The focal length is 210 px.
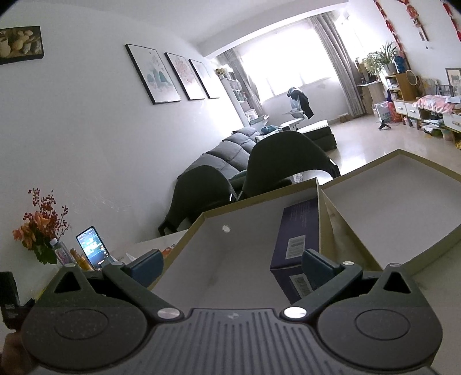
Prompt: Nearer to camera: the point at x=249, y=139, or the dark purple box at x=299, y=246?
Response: The dark purple box at x=299, y=246.

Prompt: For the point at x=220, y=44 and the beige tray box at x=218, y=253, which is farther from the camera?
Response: The point at x=220, y=44.

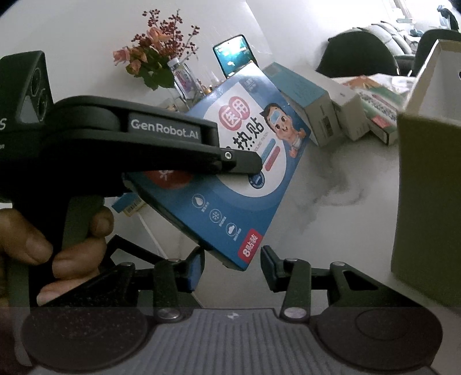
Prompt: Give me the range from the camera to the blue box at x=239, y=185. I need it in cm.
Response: About 13 centimeters.

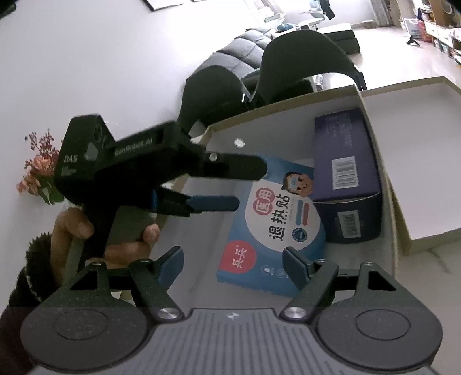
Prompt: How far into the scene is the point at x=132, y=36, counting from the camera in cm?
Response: About 96 centimeters.

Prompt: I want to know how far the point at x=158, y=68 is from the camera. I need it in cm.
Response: About 115 centimeters.

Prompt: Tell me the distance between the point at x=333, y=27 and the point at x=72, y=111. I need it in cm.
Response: About 322 centimeters.

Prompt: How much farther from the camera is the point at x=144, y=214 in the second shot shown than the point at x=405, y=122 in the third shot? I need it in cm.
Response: 13 centimeters.

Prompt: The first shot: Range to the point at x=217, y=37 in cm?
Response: About 305 centimeters.

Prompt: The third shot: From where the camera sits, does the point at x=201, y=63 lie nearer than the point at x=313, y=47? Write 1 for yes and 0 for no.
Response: 0

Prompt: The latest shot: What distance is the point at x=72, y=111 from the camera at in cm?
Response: About 72 centimeters.

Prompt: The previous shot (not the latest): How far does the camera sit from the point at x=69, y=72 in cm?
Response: About 43 centimeters.

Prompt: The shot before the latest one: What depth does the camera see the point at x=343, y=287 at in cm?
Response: About 7 centimeters.

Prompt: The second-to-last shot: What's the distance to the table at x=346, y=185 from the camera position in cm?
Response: About 20 centimeters.

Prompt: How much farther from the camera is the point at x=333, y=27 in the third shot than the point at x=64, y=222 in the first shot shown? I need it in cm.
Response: 139 centimeters.

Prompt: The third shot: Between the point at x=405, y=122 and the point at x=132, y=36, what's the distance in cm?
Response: About 147 centimeters.

